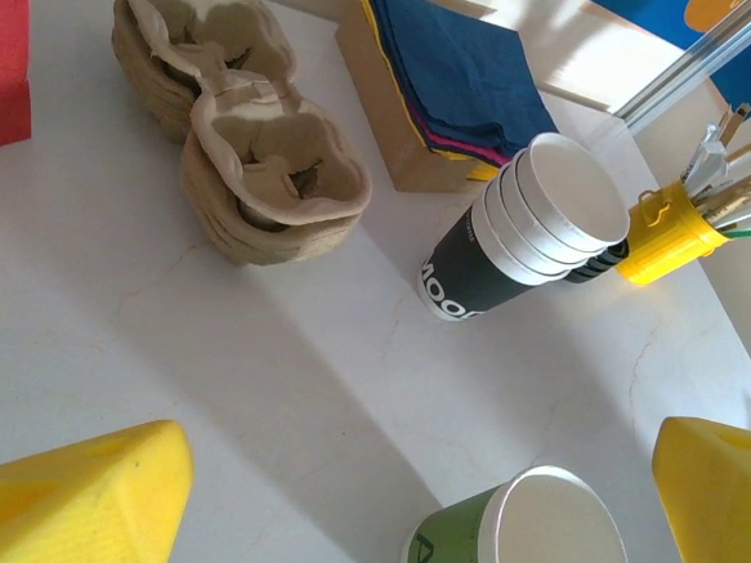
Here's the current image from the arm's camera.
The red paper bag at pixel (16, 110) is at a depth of 28.9 centimeters.
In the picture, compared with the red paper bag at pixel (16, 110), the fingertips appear lower.
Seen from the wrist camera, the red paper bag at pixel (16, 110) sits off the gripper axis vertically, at 2.3 centimeters up.
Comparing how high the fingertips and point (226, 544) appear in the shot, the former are higher.
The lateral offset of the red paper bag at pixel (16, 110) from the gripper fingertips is 23.2 centimeters to the left.
